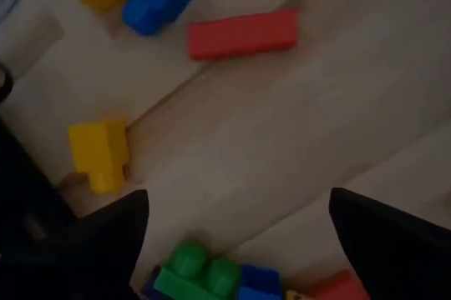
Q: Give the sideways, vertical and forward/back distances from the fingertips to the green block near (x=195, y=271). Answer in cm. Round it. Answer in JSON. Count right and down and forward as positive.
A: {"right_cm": -3, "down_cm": 11, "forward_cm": 7}
